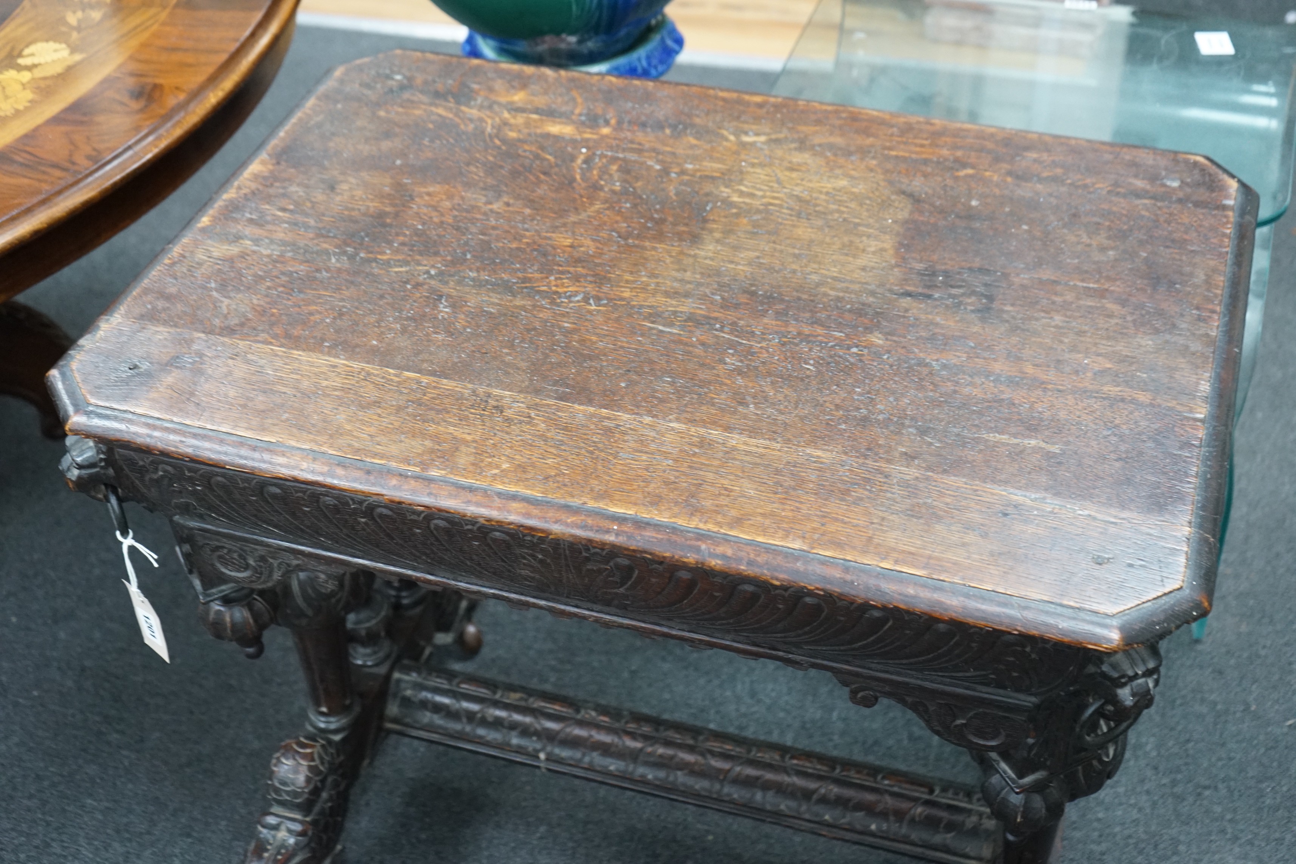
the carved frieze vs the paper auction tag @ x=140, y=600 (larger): the carved frieze
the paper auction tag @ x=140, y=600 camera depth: 5.1 ft
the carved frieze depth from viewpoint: 4.6 ft
